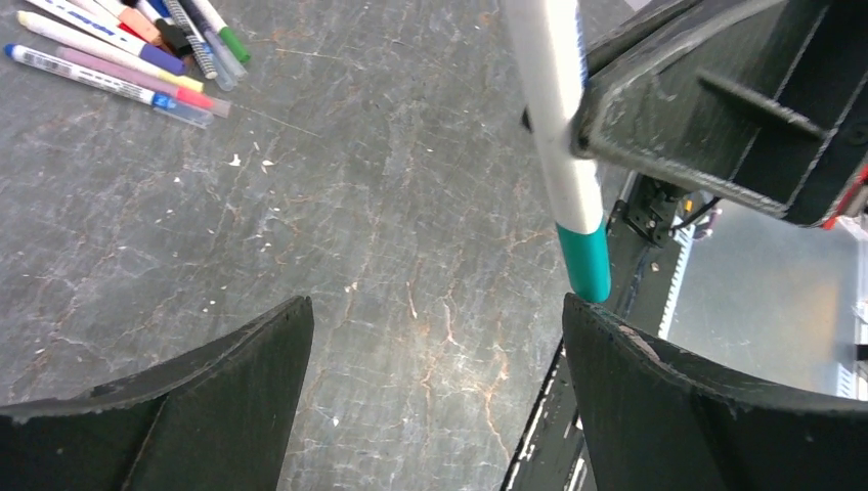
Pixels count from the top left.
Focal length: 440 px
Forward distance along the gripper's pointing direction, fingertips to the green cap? 30.9 cm.
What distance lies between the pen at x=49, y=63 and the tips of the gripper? 36.1 cm.
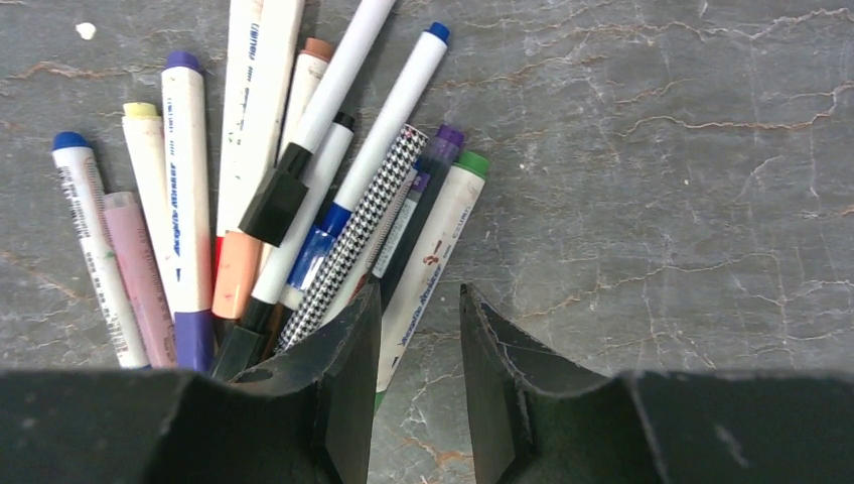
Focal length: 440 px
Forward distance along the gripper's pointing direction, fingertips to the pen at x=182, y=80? 5.8 cm.
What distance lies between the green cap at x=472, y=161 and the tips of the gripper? 4.8 cm.
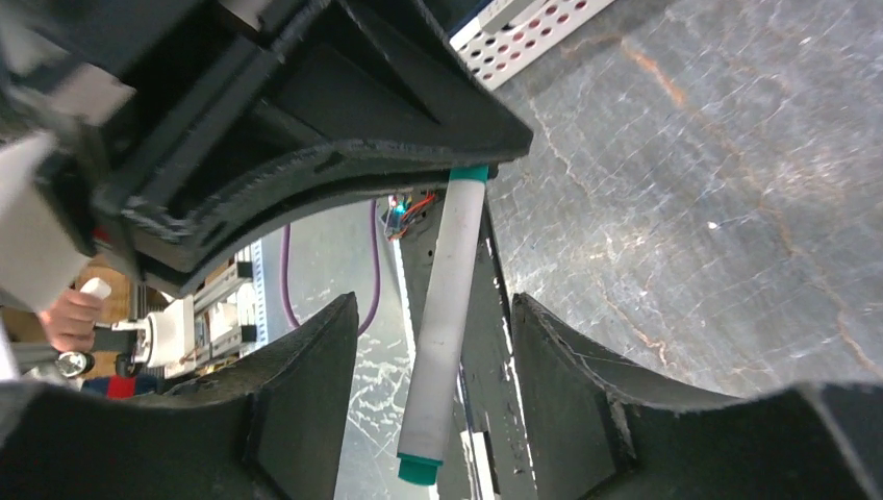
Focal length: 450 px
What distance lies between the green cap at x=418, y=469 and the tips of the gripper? 5.1 cm.
